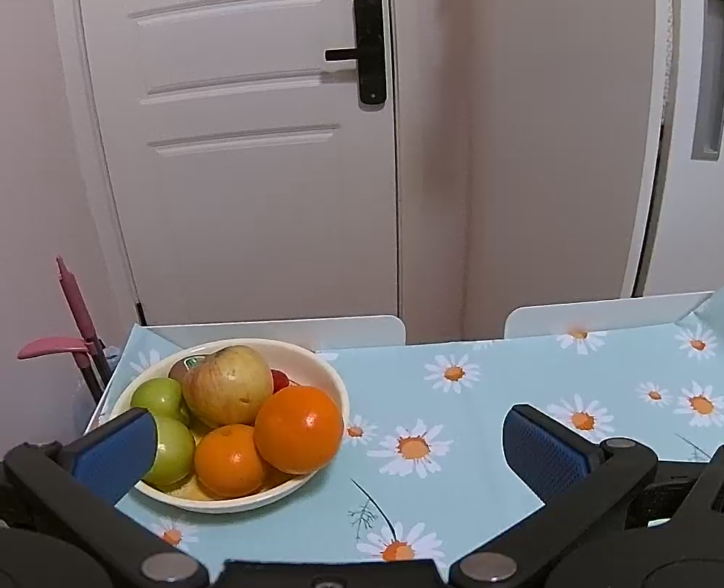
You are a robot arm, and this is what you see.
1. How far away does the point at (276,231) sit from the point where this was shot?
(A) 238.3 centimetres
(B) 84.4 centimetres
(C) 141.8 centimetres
(C)
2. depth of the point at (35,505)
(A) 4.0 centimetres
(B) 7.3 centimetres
(B)
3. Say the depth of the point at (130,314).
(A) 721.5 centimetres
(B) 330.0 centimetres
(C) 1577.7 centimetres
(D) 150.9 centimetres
(D)
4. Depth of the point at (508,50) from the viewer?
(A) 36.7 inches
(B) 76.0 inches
(A)
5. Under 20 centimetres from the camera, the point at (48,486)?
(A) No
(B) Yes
(B)
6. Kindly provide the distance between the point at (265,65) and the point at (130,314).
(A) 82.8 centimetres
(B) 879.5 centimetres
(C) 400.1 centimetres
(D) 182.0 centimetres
(A)
